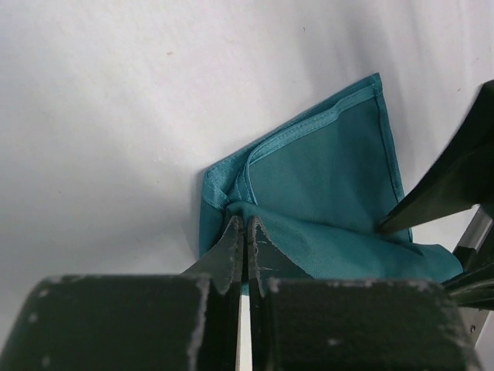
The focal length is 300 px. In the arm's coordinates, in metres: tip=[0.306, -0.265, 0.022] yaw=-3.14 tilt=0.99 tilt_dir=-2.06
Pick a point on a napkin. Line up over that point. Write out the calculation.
Napkin: pixel (324, 178)
Where the gripper would land: (230, 219)
Gap right in the picture ≈ 0.072 m
Gap up in the picture ≈ 0.020 m
Picture right, in the arm's axes = (cos(yaw), sin(yaw)) = (cos(-3.14), sin(-3.14)) = (-1.000, -0.002)
Picture up, in the arm's axes = (-sin(yaw), cos(yaw)) = (0.002, -1.000)
Move = gap right × picture right + gap up × picture up = 0.072 × (-1.000, -0.002) + 0.020 × (0.002, -1.000) = (-0.072, -0.020) m
Target = tip + move = (0.306, -0.265) + (-0.072, -0.020) = (0.234, -0.285) m
Distance to move = √((-0.072)² + (-0.020)²) = 0.075 m
Lined up to begin with (within 0.02 m)? 0.075 ≥ 0.02, so no
